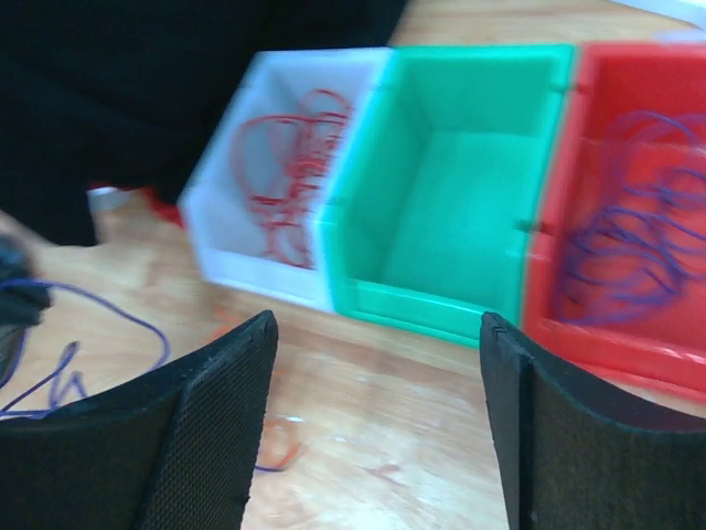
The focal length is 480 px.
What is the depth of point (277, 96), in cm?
38.4
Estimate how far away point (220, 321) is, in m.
0.38
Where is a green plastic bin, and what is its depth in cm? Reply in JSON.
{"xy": [430, 214], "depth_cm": 35.2}
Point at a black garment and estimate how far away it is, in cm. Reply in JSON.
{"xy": [85, 85], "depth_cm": 30.8}
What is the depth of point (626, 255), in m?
0.29
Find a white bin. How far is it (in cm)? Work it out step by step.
Pixel: (287, 74)
Edges: (247, 291), (302, 51)
Size in the image = sqrt((302 - 247)**2 + (291 - 51)**2) = 246 px
Actual size ~ 18.6 cm
Depth = focal length * actual size / size in the image = 480 * 18.6 / 246 = 36.3 cm
